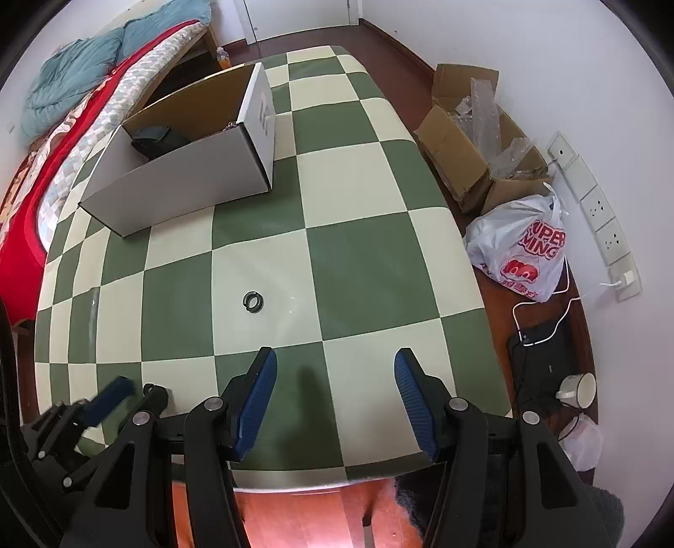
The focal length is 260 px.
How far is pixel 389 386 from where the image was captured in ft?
0.475

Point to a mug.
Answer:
[579,390]

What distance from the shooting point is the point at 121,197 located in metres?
0.155

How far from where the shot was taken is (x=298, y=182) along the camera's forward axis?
0.197m

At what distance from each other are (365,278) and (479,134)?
29.61 inches

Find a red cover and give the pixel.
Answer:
(25, 219)

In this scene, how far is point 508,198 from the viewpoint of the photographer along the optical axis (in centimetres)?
51.5

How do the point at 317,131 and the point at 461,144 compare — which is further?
the point at 461,144

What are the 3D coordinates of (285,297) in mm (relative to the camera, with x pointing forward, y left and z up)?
(168, 32, -7)

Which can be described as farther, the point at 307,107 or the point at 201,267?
the point at 307,107

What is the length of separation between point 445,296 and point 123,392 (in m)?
0.251

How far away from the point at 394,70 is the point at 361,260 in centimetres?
140.5

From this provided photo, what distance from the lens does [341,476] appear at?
0.128 meters

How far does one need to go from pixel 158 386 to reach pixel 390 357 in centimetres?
16.7

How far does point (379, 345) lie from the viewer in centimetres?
15.3

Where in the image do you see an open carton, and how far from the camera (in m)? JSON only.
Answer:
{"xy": [463, 139], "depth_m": 0.520}

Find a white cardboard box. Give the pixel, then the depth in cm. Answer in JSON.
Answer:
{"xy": [181, 185], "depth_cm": 16.6}

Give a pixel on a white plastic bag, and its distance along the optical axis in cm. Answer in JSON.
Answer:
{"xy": [522, 248], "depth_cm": 46.5}

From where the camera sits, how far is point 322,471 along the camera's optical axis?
130 mm

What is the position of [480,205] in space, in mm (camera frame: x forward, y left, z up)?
(594, -392, 219)

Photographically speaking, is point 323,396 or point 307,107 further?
point 307,107

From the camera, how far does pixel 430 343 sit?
0.151 m
